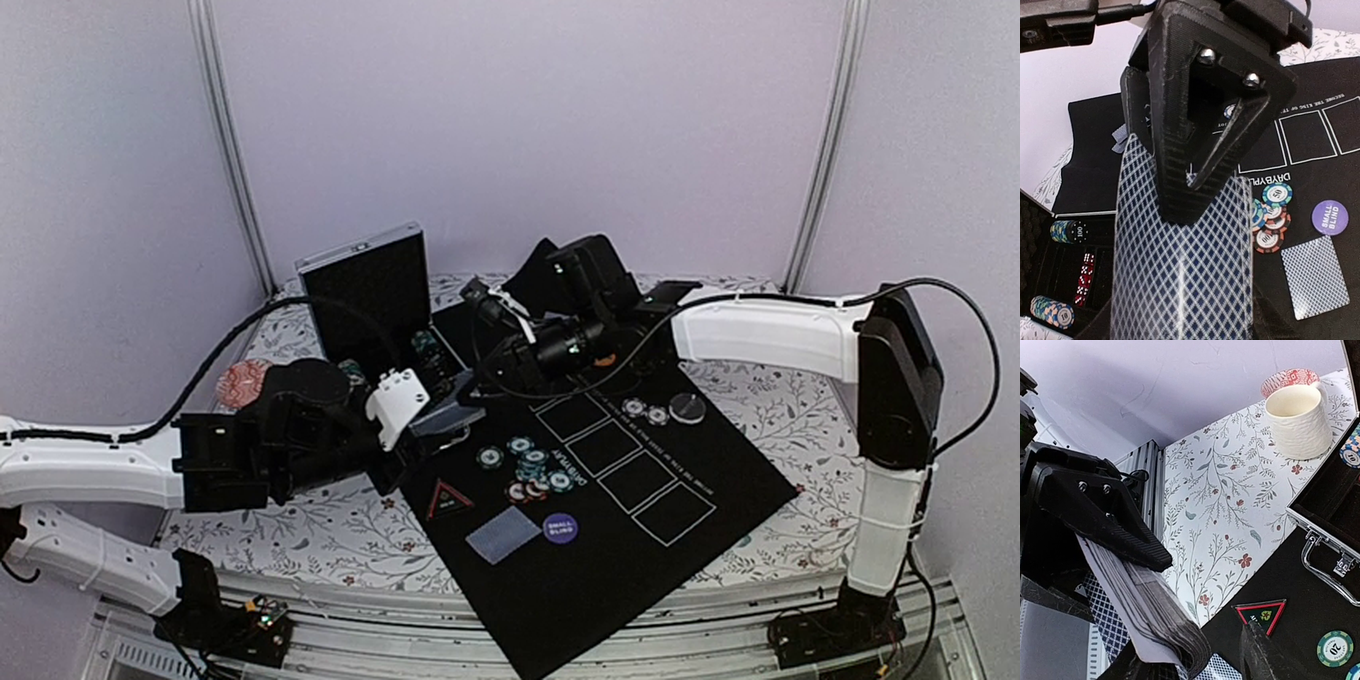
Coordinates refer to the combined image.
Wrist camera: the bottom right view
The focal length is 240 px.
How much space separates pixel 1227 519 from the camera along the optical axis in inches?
14.48

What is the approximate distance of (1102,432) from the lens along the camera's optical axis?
614 millimetres

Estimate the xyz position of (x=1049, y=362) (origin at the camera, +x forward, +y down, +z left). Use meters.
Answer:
(0.441, -0.355, 0.341)

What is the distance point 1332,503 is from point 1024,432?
0.365 m

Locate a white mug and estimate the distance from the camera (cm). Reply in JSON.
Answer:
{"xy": [1298, 422], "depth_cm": 29.3}

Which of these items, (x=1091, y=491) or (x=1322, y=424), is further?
(x=1322, y=424)

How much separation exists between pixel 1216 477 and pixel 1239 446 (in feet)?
0.261

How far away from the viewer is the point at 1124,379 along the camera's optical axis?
50.2cm

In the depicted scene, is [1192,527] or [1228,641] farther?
[1192,527]

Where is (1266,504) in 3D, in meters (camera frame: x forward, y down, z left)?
(0.343, -0.008, -0.113)

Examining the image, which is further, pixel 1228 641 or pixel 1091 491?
pixel 1228 641

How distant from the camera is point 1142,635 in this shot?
0.070 metres

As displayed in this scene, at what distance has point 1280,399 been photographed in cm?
33.8

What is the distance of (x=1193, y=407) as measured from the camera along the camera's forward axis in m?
0.569

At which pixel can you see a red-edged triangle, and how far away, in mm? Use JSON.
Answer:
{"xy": [1261, 613], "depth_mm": 259}

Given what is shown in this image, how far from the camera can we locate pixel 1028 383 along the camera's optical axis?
1.124 ft

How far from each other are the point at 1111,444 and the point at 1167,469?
0.765 ft

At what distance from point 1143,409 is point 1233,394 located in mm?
228

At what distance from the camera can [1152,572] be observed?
0.357 ft
